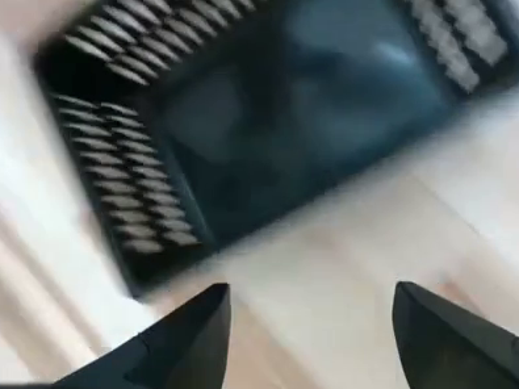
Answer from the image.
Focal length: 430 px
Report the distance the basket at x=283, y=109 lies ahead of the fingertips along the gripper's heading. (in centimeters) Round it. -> Still 11 centimeters.
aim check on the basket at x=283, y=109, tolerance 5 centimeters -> Yes.
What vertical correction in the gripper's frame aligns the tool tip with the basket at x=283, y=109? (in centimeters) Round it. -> Move the gripper 4 centimeters up.
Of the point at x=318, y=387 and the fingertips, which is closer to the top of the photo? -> The fingertips are nearer the top of the photo than the point at x=318, y=387.
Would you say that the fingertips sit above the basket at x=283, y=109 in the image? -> No.
